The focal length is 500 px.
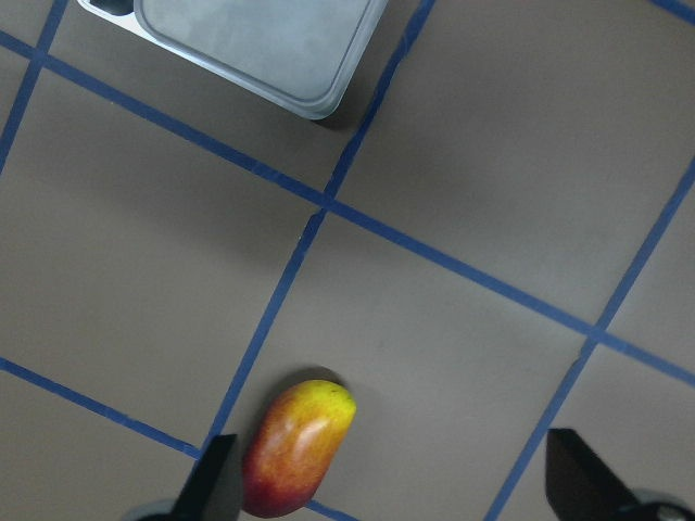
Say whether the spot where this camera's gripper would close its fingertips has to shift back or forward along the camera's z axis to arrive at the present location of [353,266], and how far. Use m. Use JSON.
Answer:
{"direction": "forward", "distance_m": 0.232}

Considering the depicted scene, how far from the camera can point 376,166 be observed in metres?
0.380

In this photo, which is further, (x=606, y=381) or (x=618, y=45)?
(x=606, y=381)

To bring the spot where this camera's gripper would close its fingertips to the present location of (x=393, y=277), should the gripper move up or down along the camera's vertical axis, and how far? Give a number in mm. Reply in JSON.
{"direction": "up", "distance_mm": 46}

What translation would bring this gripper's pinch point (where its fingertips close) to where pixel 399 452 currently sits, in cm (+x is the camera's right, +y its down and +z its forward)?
(2.8, 9.9, 25.5)

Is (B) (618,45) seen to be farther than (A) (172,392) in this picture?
No

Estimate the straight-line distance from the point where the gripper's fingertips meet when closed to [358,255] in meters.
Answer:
0.239

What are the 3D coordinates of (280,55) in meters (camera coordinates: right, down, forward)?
(-0.046, -0.138, 0.335)

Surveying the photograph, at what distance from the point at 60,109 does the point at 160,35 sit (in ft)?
0.351

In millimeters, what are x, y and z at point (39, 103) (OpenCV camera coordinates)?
(-234, -120, 378)

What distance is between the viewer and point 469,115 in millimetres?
373

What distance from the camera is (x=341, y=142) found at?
0.377 m

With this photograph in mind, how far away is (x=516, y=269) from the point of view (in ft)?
1.275

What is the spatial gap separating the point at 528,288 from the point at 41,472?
0.432 meters

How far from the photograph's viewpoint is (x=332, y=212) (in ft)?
1.265

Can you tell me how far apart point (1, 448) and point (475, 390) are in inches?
15.70

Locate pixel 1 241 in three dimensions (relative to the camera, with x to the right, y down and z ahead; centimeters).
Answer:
(-27.5, -1.7, 39.5)

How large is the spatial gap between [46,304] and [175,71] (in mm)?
211

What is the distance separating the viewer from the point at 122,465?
1.385 feet

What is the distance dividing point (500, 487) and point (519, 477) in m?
0.018

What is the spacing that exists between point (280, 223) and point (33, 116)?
20.3 centimetres

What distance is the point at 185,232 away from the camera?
1.283 ft

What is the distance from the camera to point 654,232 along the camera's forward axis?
382 mm

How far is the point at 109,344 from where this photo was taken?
407mm
